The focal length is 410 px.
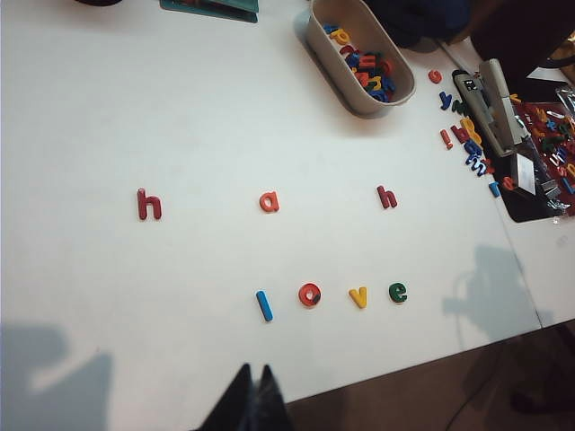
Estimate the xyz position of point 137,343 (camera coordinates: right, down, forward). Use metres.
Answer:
(-0.141, 0.113, 0.364)

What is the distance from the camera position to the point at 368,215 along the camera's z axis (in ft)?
1.723

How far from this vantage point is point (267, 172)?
0.485m

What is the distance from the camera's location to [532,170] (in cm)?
68.2

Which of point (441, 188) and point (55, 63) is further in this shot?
point (441, 188)

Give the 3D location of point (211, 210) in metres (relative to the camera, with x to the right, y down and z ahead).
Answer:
(-0.090, -0.007, 0.438)

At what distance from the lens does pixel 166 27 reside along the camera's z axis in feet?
1.639

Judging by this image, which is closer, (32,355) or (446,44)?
(32,355)

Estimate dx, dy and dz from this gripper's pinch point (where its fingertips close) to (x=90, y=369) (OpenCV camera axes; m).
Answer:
(-0.162, 0.090, 0.248)

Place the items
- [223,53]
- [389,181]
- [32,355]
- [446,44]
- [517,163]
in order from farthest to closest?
[446,44] > [517,163] > [389,181] > [223,53] > [32,355]

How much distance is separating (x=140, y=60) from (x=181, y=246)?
22.5cm

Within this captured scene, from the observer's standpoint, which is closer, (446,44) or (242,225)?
(242,225)

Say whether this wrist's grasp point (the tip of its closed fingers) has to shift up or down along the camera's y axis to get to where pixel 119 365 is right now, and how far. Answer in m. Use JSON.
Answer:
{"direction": "down", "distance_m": 0.091}

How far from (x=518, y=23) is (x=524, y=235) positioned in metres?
0.371

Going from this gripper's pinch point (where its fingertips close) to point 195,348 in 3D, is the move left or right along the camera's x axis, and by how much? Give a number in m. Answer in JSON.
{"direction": "left", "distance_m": 0.084}

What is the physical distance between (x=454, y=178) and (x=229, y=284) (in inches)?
15.36

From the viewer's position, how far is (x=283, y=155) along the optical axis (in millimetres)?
503

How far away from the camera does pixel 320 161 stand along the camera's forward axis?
0.524 m

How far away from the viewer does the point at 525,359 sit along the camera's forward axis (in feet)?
4.662

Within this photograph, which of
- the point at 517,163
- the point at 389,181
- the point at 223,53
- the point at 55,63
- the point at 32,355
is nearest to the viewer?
the point at 32,355

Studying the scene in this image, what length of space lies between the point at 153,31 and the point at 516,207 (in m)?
0.582

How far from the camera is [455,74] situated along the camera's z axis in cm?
70.9

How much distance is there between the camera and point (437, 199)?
589 millimetres

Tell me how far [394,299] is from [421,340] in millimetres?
58

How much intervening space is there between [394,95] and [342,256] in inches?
10.30

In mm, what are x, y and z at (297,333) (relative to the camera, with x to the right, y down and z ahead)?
(3, 123, 429)

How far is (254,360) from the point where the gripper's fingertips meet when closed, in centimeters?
32.4
